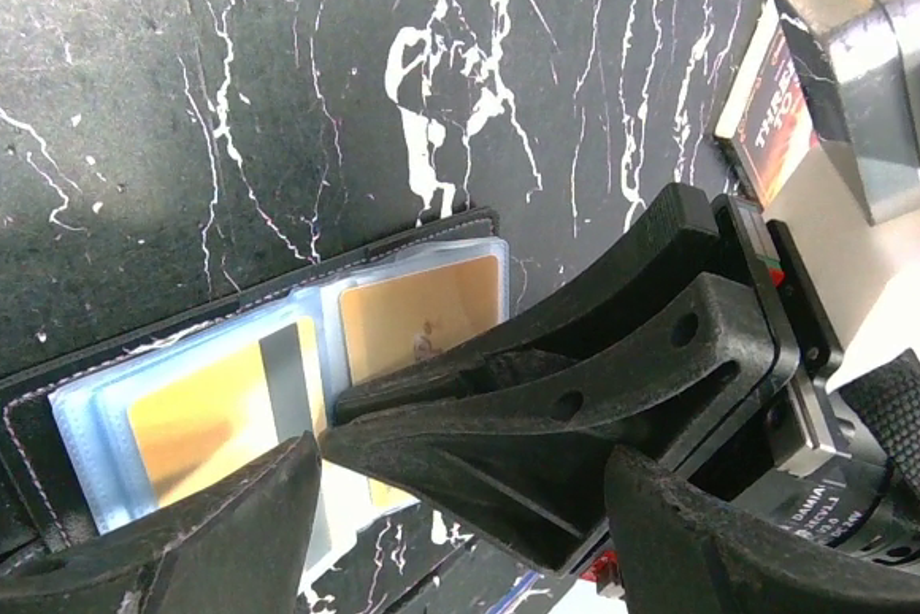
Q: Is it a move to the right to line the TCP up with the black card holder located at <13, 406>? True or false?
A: false
